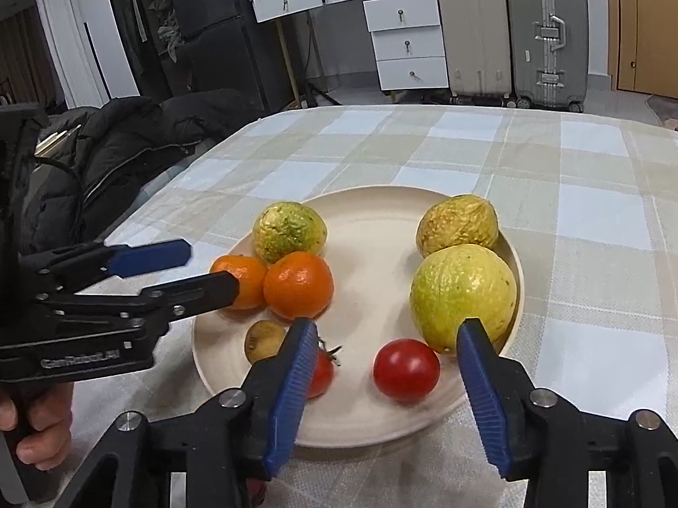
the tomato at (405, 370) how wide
Approx. 31 mm.

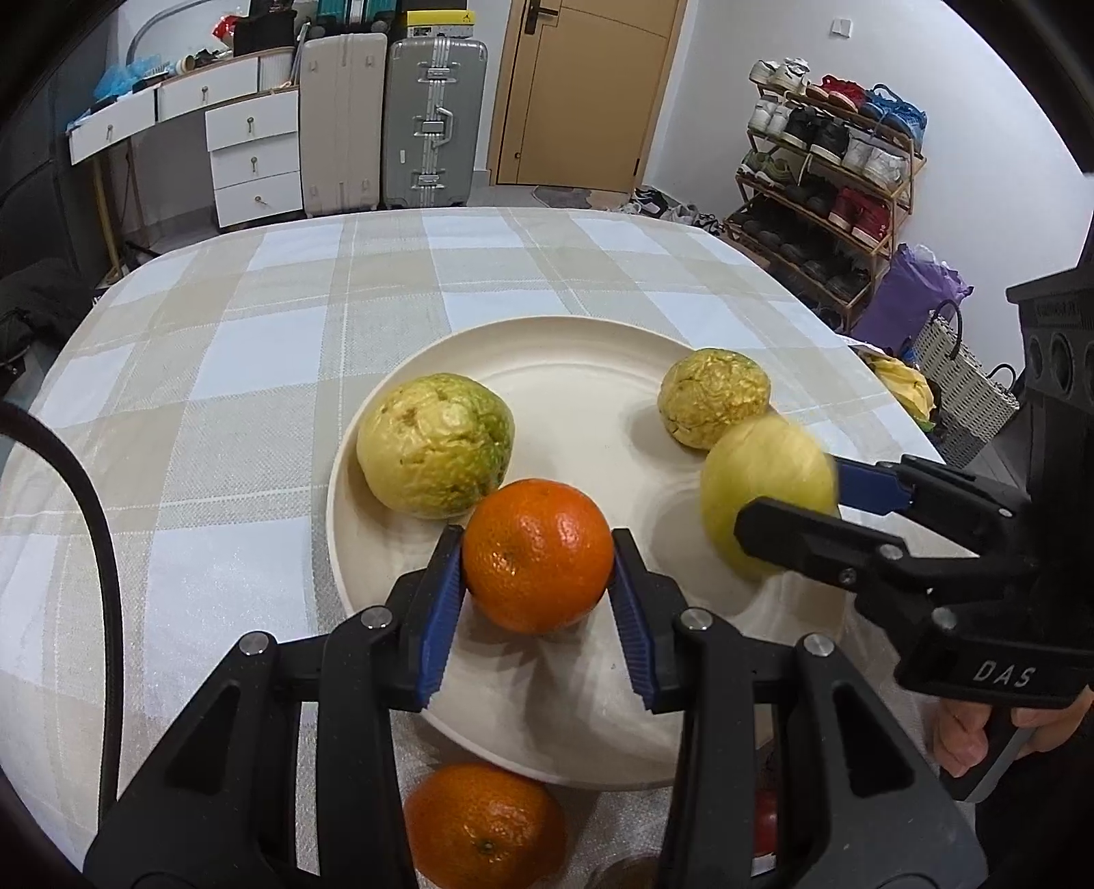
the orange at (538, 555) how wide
Approx. 39 mm.

